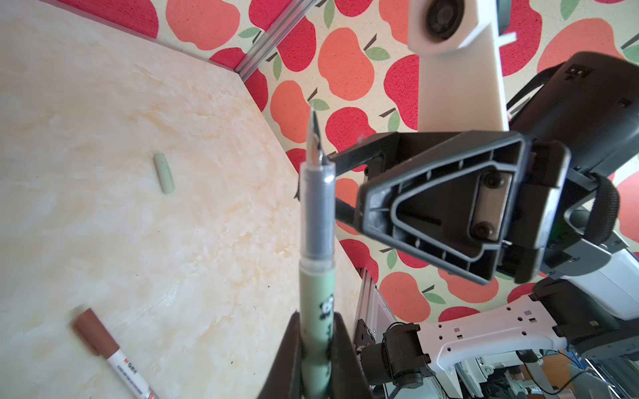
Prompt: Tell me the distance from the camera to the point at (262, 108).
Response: 0.749 metres

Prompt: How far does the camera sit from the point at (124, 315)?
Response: 0.217 metres

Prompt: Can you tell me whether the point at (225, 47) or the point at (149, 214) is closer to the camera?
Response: the point at (149, 214)

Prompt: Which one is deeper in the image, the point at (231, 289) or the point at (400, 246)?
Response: the point at (231, 289)

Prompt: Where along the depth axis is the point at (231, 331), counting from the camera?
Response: 0.292 metres

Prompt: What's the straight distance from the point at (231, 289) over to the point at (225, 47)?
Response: 0.603 metres

